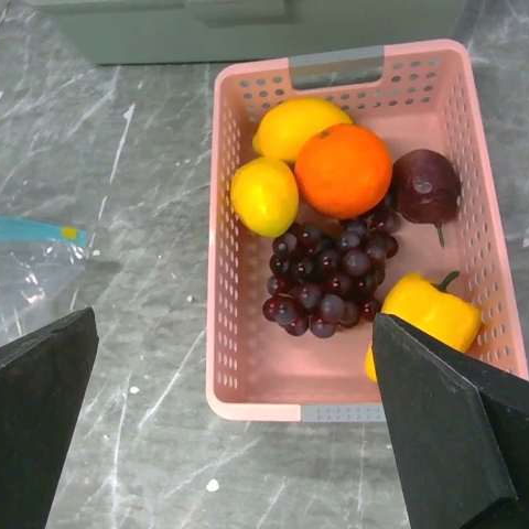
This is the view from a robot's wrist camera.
### If this photo were flipped upside down, would the pepper at [428, 314] appear above the lemons?
a) yes
b) no
a) yes

### If the arm was aimed at the pepper at [428, 314] but stopped at the orange ball, on which side of its target did it miss, right or left?
a) left
b) right
a) left

### Suppose the picture is drawn on a screen starting at its bottom row. Which shows up first, the pepper at [428, 314] or the lemons?
a) the pepper
b) the lemons
a) the pepper

### If you ran np.fliplr on the photo, which side would the round fruit at [425, 185] appear on, right or left?
a) right
b) left
b) left

### If the orange ball and the round fruit at [425, 185] swapped places, would the orange ball end up farther right in the picture?
a) no
b) yes
b) yes

### In the camera view, does sliding the lemons toward the pepper at [428, 314] mean moving it right or left?
a) right
b) left
a) right

